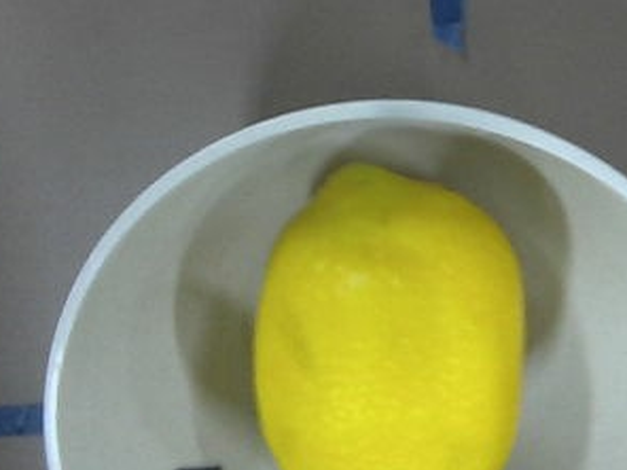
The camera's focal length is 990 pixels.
(1) Depth estimate for the spot at pixel (132, 244), please. Answer in a sentence.
Solution: From where the picture was taken, the spot at pixel (132, 244) is about 8.3 in away.
(2) At which pixel can you see a lemon, and how far away, in inches?
Solution: (390, 352), 8.3 in
(3) Distance from camera to the spot at pixel (316, 428): does it exceed 14 in? Return a boolean.
Solution: False
